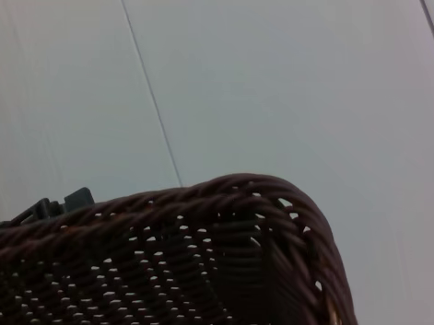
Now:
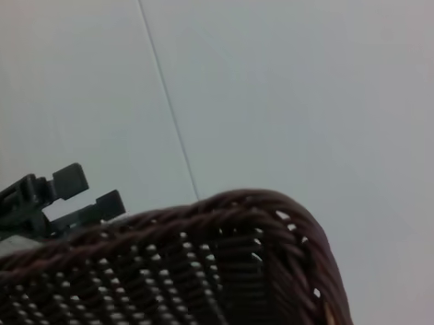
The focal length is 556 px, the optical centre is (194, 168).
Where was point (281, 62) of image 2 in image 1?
[271, 102]
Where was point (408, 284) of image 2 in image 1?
[394, 301]
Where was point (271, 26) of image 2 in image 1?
[261, 71]
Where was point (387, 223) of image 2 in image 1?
[372, 245]
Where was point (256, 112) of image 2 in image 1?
[250, 148]
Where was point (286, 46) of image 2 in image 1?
[275, 88]
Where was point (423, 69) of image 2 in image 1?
[396, 106]
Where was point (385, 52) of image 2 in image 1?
[363, 93]
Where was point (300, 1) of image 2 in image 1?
[286, 49]
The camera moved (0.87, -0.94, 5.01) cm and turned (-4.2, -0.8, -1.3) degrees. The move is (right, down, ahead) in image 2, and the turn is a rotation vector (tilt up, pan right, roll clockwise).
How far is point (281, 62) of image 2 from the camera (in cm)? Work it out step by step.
Same point in image 1: (271, 102)
Lens distortion: small
With the camera's turn undone = (271, 102) rotated by (4.2, 0.8, 1.3) degrees = (282, 62)
Shift in x = 282 − 281 = 1 px, too small to triangulate
Estimated depth ≈ 51.2 cm
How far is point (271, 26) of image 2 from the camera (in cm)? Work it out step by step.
Same point in image 1: (261, 71)
Lens distortion: small
With the camera's turn undone = (261, 71) rotated by (4.2, 0.8, 1.3) degrees = (273, 30)
Shift in y = 30 − 26 = 4 px, too small to triangulate
Estimated depth ≈ 51.1 cm
